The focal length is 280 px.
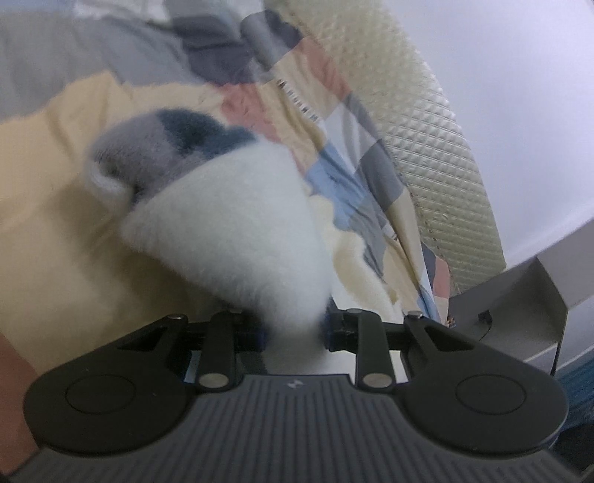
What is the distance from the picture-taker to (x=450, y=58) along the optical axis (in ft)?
3.090

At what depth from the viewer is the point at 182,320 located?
0.092 m

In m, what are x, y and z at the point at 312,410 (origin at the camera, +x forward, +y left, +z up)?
(0.051, -0.003, -0.038)

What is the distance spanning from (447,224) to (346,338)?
136.6 centimetres

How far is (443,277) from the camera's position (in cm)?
111.5

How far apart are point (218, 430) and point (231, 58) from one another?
0.555 metres

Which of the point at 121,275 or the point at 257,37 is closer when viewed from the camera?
the point at 121,275

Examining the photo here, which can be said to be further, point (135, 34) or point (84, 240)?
point (135, 34)

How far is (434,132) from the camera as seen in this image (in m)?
1.072

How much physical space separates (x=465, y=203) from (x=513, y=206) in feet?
1.261

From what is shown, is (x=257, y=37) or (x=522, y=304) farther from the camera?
(x=522, y=304)

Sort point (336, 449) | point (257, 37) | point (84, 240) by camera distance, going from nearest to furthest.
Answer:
1. point (336, 449)
2. point (84, 240)
3. point (257, 37)

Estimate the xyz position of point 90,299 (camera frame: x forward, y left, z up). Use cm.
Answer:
(14.4, 13.7, -4.4)

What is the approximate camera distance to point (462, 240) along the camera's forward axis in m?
1.275

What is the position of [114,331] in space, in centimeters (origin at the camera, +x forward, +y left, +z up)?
(14.9, 12.2, -6.6)

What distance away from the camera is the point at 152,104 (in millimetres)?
277

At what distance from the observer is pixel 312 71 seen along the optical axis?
74.3 cm

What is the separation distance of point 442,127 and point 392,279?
769 mm

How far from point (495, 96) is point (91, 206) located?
1511 millimetres

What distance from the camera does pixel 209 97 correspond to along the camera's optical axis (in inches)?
15.14

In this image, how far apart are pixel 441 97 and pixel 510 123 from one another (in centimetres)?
44.3

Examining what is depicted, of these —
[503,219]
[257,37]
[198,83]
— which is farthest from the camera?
[503,219]

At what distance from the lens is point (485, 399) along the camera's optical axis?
0.147ft
